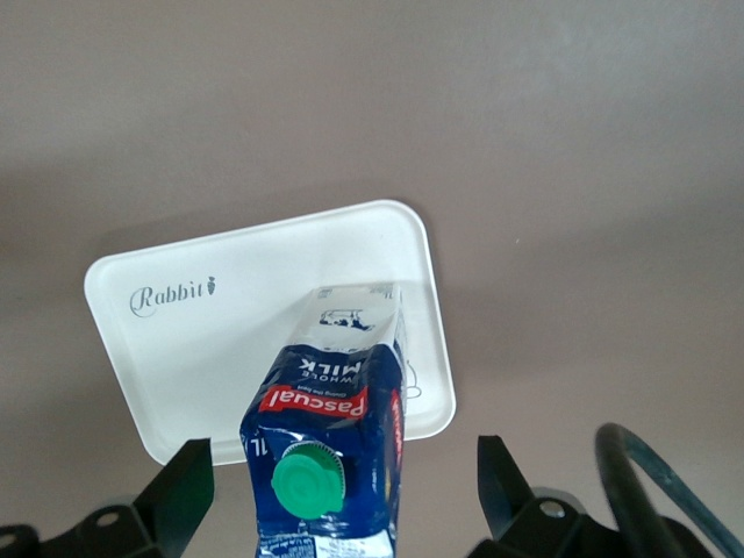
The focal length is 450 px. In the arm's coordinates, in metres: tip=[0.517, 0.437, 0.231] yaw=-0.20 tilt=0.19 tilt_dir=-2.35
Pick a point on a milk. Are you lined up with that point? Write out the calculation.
Milk: at (331, 406)
Going straight down, the gripper lands at: (385, 285)
Gap right in the image: about -0.015 m
Gap up in the image: about -0.015 m
Image right, in the arm's axes = (cos(yaw), sin(yaw)) = (cos(-0.20), sin(-0.20)) = (0.980, -0.199)
Image up, in the arm's axes = (-sin(yaw), cos(yaw)) = (0.199, 0.980)
Move = gap right * image right + gap up * image up = -0.015 * (0.980, -0.199) + (-0.015) * (0.199, 0.980) = (-0.018, -0.012) m
New position = tip + move = (0.517, 0.437) + (-0.018, -0.012) = (0.499, 0.425) m
Distance to move = sqrt((-0.018)^2 + (-0.012)^2) = 0.022 m
Lined up (within 0.02 m)? 0.022 >= 0.02, so no
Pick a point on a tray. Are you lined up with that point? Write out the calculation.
Tray: at (210, 338)
Going straight down, the gripper lands at: (385, 285)
Gap right in the image: about -0.157 m
Gap up in the image: about -0.055 m
Image right, in the arm's axes = (cos(yaw), sin(yaw)) = (cos(-0.20), sin(-0.20)) = (0.980, -0.199)
Image up, in the arm's axes = (-sin(yaw), cos(yaw)) = (0.199, 0.980)
Move = gap right * image right + gap up * image up = -0.157 * (0.980, -0.199) + (-0.055) * (0.199, 0.980) = (-0.165, -0.023) m
New position = tip + move = (0.517, 0.437) + (-0.165, -0.023) = (0.352, 0.414) m
Distance to move = sqrt((-0.165)^2 + (-0.023)^2) = 0.167 m
Lined up (within 0.02 m)? 0.167 >= 0.02, so no
